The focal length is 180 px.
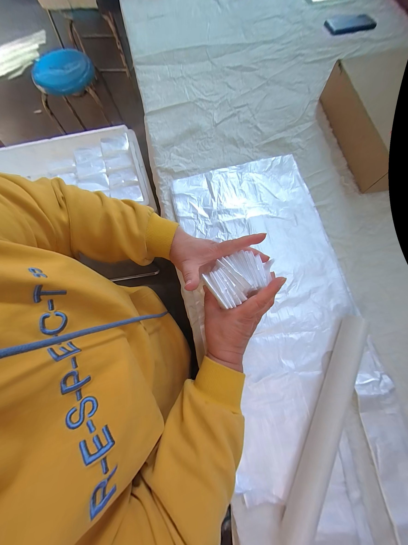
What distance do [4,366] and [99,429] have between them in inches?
3.57

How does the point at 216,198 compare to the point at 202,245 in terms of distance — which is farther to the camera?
the point at 216,198

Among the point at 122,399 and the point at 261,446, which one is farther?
the point at 261,446

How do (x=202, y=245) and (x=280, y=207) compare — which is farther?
(x=280, y=207)

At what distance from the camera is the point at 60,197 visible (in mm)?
257

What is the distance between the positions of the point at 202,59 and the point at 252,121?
280mm

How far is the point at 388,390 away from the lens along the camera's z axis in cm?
31.0

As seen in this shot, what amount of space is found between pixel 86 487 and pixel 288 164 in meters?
0.58

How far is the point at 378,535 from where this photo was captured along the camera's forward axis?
0.28 m

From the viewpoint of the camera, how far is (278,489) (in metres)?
0.28

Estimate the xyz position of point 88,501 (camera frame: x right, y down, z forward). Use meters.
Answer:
(-0.080, 0.158, 0.123)

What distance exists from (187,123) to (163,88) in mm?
146

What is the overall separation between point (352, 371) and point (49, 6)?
1.87 metres

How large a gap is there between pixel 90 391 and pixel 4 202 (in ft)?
0.72

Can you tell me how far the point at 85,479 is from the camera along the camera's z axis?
0.13 m

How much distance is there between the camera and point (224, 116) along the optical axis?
466 millimetres

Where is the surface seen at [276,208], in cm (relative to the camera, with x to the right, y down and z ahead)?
(16.2, -14.2, 39.4)

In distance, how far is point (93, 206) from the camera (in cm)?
27.4

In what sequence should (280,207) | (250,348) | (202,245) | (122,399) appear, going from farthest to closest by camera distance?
1. (280,207)
2. (250,348)
3. (202,245)
4. (122,399)

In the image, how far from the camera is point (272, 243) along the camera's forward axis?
1.222 ft

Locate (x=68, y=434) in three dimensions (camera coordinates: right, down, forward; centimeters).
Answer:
(-11.2, 13.4, 14.6)

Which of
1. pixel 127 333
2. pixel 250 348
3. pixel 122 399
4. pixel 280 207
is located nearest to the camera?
pixel 122 399

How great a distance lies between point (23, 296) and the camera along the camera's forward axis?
15.6 cm
